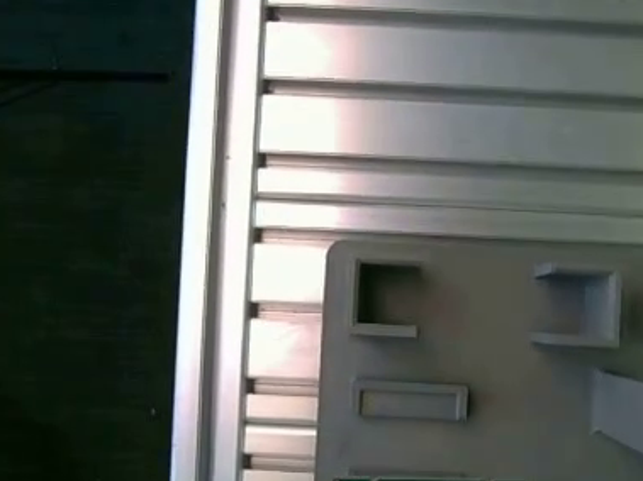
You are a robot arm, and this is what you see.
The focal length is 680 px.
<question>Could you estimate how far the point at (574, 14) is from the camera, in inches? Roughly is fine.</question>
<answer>14</answer>
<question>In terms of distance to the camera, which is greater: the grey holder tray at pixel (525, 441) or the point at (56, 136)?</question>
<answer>point at (56, 136)</answer>
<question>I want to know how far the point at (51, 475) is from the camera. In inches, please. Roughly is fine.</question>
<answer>47</answer>
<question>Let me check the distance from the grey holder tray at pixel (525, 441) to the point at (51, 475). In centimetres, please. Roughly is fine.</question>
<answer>109</answer>
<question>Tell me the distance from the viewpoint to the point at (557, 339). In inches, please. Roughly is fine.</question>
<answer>12</answer>
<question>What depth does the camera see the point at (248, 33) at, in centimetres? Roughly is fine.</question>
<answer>37</answer>
